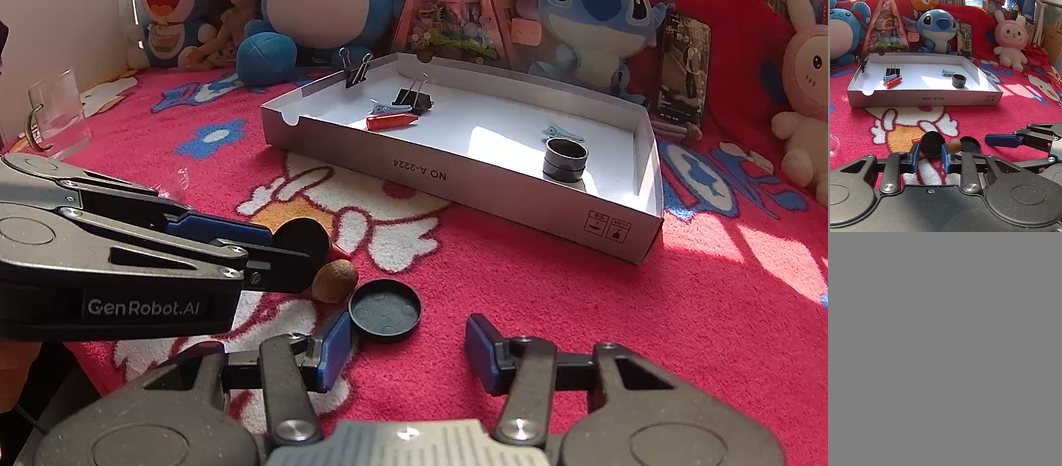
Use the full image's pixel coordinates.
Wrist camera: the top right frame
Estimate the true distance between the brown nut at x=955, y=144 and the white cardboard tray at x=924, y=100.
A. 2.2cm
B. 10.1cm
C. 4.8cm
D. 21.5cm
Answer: B. 10.1cm
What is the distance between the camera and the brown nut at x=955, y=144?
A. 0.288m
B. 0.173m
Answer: B. 0.173m
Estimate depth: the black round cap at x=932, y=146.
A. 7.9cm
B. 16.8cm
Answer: B. 16.8cm
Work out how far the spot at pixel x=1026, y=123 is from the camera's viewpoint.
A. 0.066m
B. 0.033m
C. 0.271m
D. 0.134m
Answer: C. 0.271m
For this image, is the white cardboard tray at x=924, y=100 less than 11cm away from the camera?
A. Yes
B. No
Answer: B. No
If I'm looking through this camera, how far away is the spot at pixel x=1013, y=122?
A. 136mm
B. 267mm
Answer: B. 267mm
